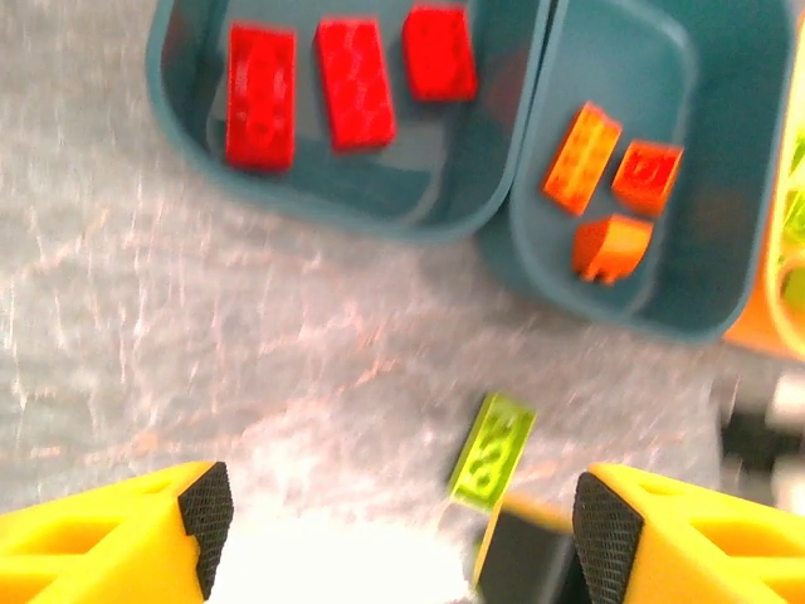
Question: Suppose the picture is rotated 270 degrees clockwise. Is the orange tray at 774,330 then in the bottom or top half?
Answer: top

Question: Panning which way, right or left, would bring the orange tray at 774,330 through the centre of the view before it exits?
Answer: right

